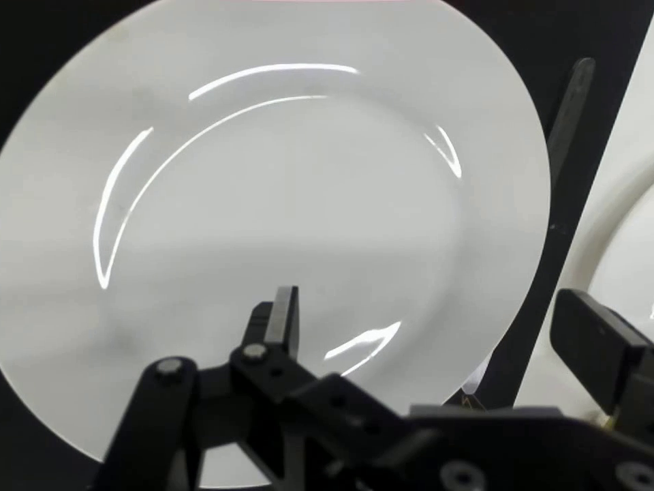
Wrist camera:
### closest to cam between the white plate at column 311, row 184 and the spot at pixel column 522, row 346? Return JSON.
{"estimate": "white plate at column 311, row 184"}

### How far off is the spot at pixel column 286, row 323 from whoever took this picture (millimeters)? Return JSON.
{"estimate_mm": 130}

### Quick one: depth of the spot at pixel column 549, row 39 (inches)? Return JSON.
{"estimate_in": 8.1}

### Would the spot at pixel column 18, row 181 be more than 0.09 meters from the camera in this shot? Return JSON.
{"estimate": true}

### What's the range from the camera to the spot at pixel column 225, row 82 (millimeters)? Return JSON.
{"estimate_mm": 164}

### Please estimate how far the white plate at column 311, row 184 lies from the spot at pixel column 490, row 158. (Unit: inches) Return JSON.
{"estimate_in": 3.2}

